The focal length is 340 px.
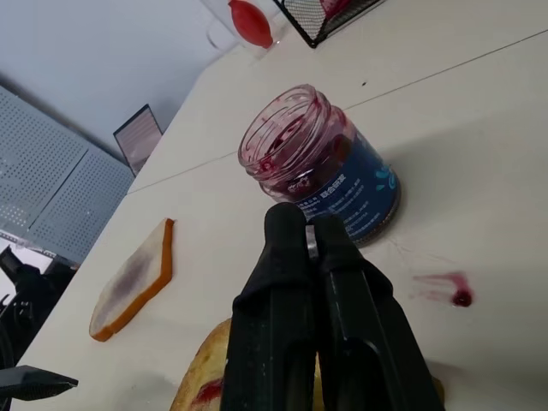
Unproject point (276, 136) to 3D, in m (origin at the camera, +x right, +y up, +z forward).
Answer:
(0.003, 0.037, 0.181)

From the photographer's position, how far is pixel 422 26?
278mm

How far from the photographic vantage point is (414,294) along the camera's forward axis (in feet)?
0.516

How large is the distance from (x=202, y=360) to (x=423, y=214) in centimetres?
15.6

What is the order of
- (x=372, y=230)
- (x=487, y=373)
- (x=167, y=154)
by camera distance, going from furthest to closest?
(x=167, y=154), (x=372, y=230), (x=487, y=373)

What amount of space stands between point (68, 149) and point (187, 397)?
150.0 centimetres

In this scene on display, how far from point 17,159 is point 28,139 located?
0.093 m

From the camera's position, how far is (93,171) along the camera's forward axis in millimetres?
1469

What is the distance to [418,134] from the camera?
0.699 ft

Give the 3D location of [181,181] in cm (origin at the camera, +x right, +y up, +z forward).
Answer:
(-13.2, 3.5, 49.8)

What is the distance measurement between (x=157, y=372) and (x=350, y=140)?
23.4 cm

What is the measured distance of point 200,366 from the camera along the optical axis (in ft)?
0.672

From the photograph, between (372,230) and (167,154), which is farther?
(167,154)

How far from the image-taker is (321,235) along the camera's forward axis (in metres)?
0.087

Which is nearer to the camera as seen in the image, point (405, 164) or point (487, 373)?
point (487, 373)

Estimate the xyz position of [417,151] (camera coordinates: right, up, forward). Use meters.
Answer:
(0.090, 0.033, 0.205)

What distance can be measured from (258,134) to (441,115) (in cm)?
11.6

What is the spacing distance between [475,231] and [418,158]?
0.206ft

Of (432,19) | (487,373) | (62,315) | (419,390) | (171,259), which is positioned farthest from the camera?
(62,315)

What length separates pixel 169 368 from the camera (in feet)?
0.851

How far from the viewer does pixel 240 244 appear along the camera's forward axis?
0.941 ft

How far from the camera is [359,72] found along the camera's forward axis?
310mm
